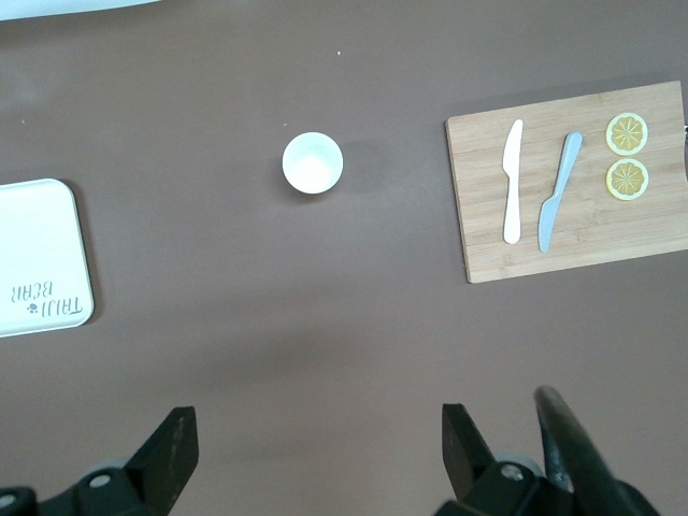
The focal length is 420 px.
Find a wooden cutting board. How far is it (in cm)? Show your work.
Pixel: (600, 228)
Edges: (561, 100), (587, 264)
Size in the image = √((587 - 561)² + (264 - 100)²) = 166 px
Actual size ≈ 23.7 cm
Depth = focal length × actual size / size in the image = 420 × 23.7 / 166 = 60.0 cm
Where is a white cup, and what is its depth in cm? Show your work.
Pixel: (312, 160)
Edges: (312, 132), (312, 192)
Size in the image = 192 - 132 = 60 px
Actual size ≈ 7.6 cm
Depth = focal length × actual size / size in the image = 420 × 7.6 / 60 = 53.2 cm
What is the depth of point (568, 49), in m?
0.587
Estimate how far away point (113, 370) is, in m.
0.627
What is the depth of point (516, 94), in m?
0.592
